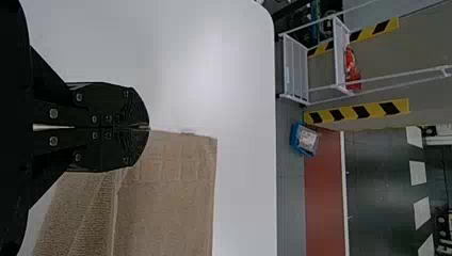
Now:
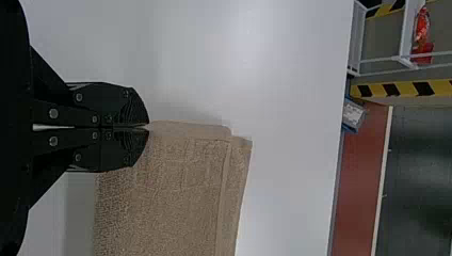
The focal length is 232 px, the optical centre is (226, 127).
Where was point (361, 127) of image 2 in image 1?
[318, 151]
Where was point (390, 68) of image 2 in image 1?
[332, 96]
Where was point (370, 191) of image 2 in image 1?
[335, 213]
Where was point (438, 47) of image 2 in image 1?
[365, 77]
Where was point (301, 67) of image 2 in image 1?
[233, 70]
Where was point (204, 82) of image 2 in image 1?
[144, 73]
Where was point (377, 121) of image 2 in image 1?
[332, 145]
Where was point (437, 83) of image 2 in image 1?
[371, 106]
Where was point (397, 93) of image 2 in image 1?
[342, 117]
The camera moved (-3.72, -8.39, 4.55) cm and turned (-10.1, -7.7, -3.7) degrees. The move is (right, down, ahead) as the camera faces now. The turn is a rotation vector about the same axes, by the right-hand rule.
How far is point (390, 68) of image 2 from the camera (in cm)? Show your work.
Same point in image 1: (332, 96)
Lens distortion: small
Corrected for the turn = (332, 96) rotated by (10.1, 7.7, 3.7) degrees = (381, 58)
Parallax in y = 58 - 68 = -10 px
Pixels from centre = 58 - 127 = -69 px
Depth = (focal length * move down - pixels from centre * move ahead) / parallax = (232 * (-8.39) - (-69) * 4.55) / (-10) = (-1946.48 - (-313.95)) / (-10) = -1632.53 / (-10) = 163.3 cm
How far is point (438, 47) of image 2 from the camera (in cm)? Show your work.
Same point in image 1: (365, 77)
Lens distortion: small
Corrected for the turn = (365, 77) rotated by (10.1, 7.7, 3.7) degrees = (426, 36)
Parallax in x = 426 - 438 = -12 px
Pixels from centre = 426 - 226 = 200 px
Depth = (focal length * move right - pixels from centre * move ahead) / parallax = (232 * (-3.72) - 200 * 4.55) / (-12) = (-863.04 - 910) / (-12) = -1773.04 / (-12) = 147.8 cm
